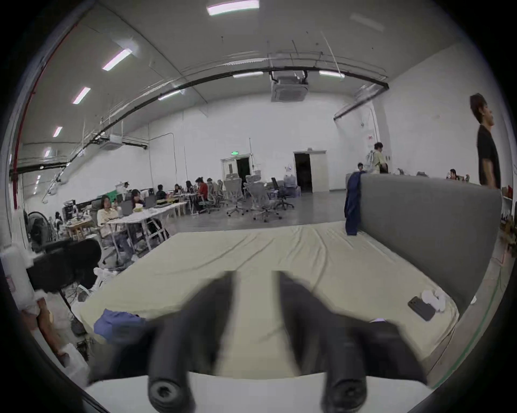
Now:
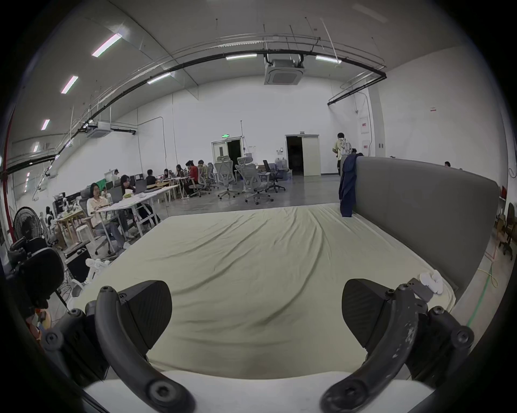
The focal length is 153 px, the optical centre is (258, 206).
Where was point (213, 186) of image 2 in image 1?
[223, 203]
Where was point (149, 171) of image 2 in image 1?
[160, 186]
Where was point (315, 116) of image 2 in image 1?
[322, 132]
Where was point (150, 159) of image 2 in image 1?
[161, 174]
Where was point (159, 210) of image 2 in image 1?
[168, 225]
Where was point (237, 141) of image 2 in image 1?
[246, 159]
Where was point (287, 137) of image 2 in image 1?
[295, 154]
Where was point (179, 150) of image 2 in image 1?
[189, 166]
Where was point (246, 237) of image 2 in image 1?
[251, 256]
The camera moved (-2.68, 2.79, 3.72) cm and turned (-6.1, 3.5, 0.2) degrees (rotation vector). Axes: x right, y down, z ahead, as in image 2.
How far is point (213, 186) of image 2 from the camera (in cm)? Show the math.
Same point in image 1: (223, 203)
Lens distortion: small
Without the rotation = (223, 203) rotated by (6.1, -3.5, -0.2) degrees = (213, 187)
Shift in y = 187 - 186 = 1 px, too small to triangulate
Depth by eye ≈ 592.6 cm
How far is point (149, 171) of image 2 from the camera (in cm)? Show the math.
Same point in image 1: (160, 186)
Lens distortion: too large to triangulate
Depth by eye ≈ 464.0 cm
